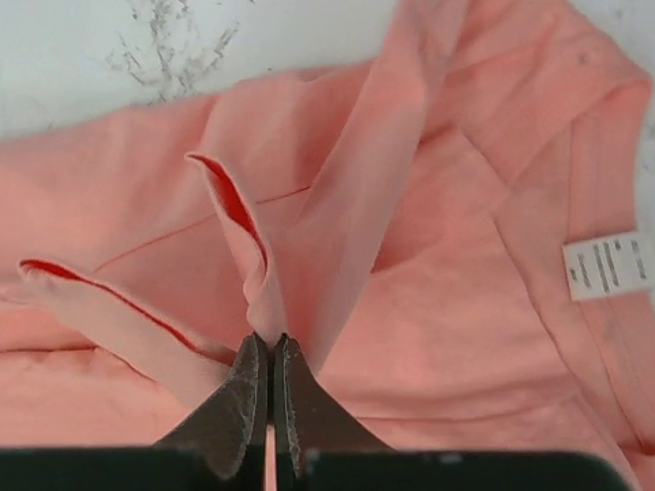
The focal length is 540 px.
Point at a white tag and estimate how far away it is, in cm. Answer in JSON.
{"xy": [609, 266], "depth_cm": 23.6}
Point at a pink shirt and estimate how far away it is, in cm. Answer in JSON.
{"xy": [434, 289], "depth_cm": 25.0}
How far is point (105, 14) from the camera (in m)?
0.287
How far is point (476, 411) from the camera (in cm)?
24.3
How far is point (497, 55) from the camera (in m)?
0.238
